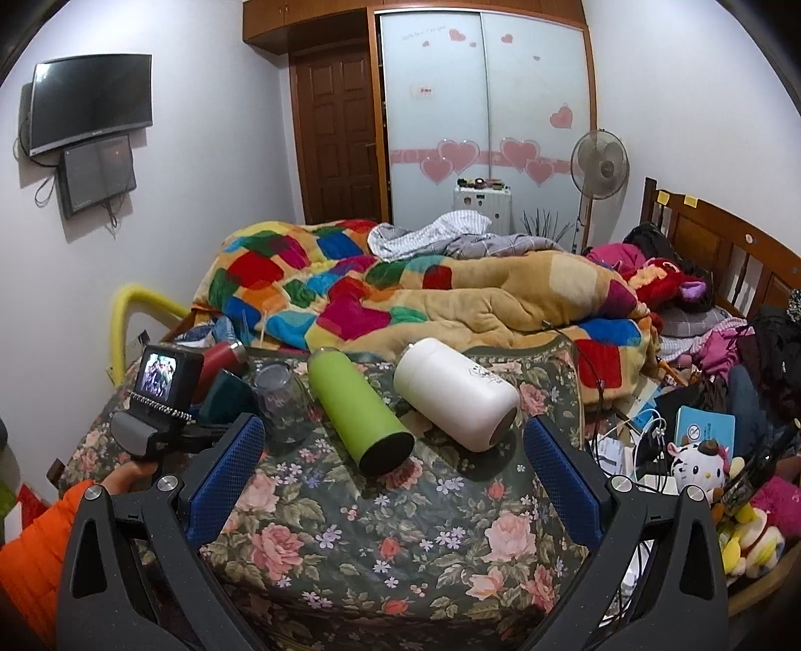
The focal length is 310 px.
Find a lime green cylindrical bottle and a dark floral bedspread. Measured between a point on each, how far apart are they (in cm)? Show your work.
Lime green cylindrical bottle: at (376, 439), depth ≈ 28.2 cm
Dark floral bedspread: at (457, 546), depth ≈ 23.9 cm
Difference in the image plane ≈ 12.8 cm
Depth difference = 28.2 − 23.9 = 4.3 cm
Distance = √(difference in the image plane² + depth difference²) = √(12.8² + 4.3²) = 13.5 cm
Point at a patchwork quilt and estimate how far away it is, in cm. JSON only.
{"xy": [307, 288], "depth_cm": 90.4}
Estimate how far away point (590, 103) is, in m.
1.381
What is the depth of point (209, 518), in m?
0.068
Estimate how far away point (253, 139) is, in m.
1.955
